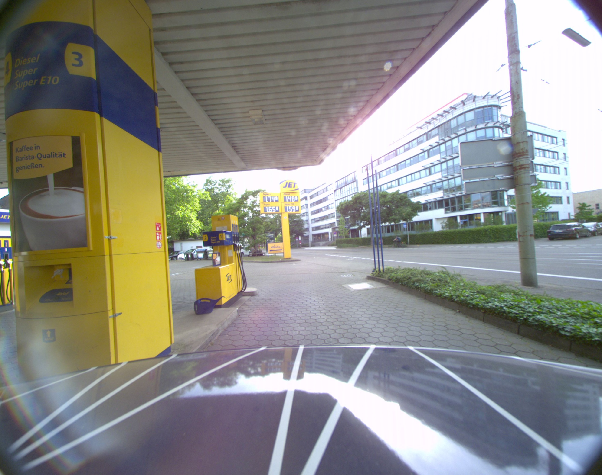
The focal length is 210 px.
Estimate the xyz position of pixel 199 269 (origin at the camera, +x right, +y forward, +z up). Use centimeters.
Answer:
(-841, 1732, -243)

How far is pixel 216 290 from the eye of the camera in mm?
4598

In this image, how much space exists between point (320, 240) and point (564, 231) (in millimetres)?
55862

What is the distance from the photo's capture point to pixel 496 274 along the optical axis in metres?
8.93

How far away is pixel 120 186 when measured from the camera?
2.19 metres

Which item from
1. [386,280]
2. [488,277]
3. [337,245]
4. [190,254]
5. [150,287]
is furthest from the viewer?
[337,245]

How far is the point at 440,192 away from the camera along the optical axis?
35.8 metres

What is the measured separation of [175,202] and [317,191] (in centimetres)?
5135

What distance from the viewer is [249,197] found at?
25853 millimetres

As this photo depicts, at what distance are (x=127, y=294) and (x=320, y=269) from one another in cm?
1194

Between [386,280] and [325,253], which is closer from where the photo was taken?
[386,280]

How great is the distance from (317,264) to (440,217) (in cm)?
3054

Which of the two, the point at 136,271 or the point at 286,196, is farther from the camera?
the point at 286,196

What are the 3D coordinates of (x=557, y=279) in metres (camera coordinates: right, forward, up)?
(9.02, 7.47, -1.39)

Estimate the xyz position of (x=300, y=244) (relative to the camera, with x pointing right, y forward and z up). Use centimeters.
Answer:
(-53, 7555, -163)

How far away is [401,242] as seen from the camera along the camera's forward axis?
92.6 ft

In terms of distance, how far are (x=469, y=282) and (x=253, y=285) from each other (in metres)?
8.29

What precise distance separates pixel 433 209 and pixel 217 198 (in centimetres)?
5141

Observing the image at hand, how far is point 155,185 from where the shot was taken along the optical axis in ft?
8.97

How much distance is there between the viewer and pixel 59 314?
1877 millimetres

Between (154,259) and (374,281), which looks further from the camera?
(374,281)

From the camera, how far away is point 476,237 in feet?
81.0

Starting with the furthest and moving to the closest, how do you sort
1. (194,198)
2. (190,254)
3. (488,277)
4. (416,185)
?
(416,185) → (194,198) → (190,254) → (488,277)
